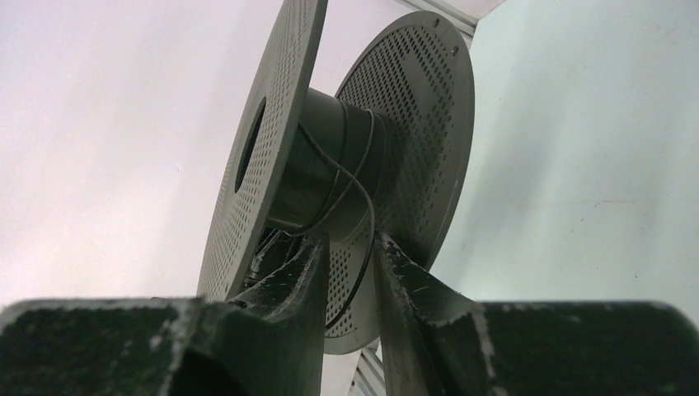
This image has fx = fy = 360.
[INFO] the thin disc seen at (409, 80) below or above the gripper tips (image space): above
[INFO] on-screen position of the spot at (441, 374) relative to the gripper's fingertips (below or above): below
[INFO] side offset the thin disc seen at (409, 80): 2.8 centimetres right
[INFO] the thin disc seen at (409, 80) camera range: 17.1 centimetres
